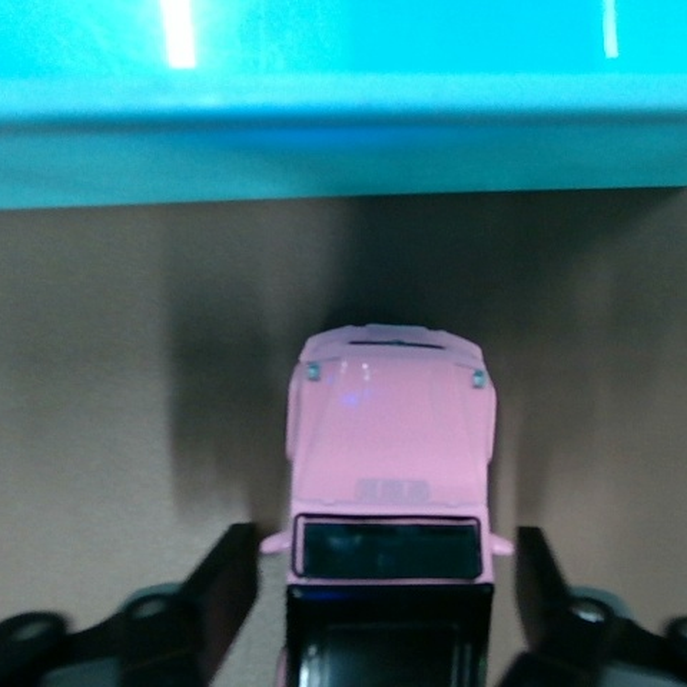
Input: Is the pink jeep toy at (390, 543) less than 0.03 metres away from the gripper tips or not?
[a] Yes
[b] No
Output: b
